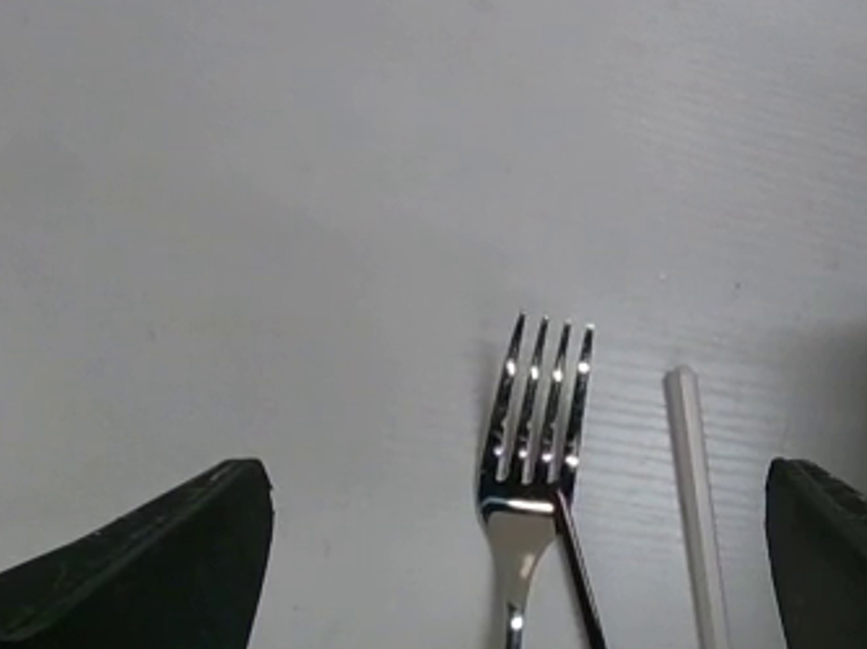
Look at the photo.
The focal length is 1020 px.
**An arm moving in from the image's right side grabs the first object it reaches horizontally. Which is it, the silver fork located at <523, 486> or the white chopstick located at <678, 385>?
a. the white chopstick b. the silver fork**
a

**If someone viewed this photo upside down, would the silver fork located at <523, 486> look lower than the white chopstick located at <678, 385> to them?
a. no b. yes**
a

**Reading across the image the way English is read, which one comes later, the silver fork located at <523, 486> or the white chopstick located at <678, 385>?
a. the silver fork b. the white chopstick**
b

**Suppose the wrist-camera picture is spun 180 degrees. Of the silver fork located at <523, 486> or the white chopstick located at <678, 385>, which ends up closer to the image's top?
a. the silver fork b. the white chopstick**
a

